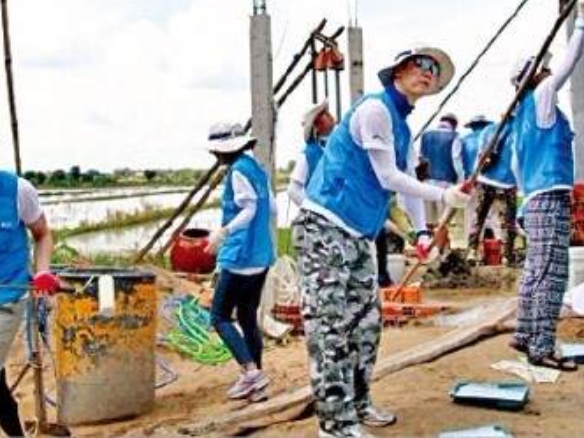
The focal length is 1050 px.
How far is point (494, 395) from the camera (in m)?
5.31
